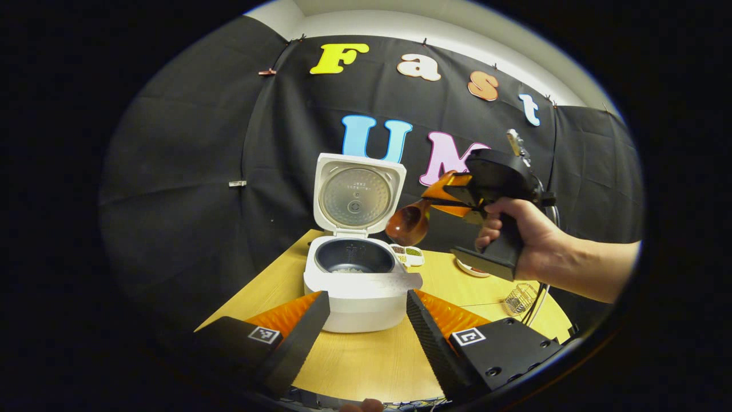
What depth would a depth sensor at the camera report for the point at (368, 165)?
Its depth is about 45.2 cm.
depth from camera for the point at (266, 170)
80.9 cm from the camera.
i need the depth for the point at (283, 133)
Estimated at 76.6 cm.
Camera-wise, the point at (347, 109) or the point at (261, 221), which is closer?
That would be the point at (347, 109).
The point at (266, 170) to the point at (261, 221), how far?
I'd say 30.6 cm.
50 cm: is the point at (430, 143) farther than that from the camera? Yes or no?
Yes.
